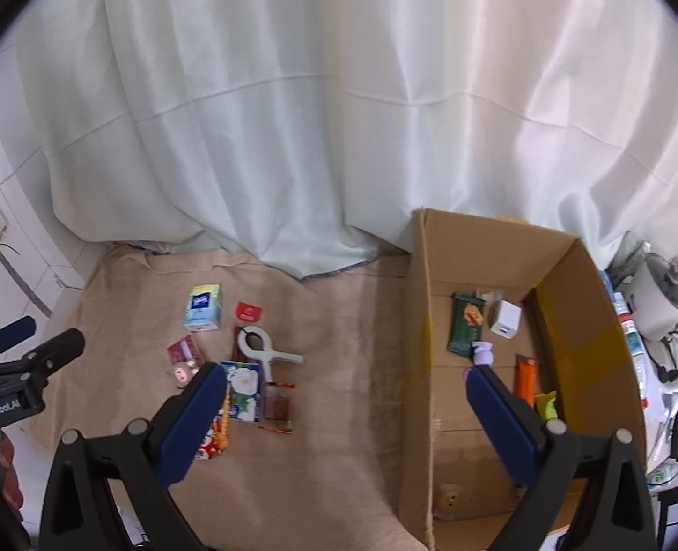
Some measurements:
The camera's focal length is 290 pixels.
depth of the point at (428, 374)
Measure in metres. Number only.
0.195
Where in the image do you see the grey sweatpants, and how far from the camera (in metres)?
grey sweatpants not found
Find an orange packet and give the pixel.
(526, 376)
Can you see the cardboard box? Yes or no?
yes
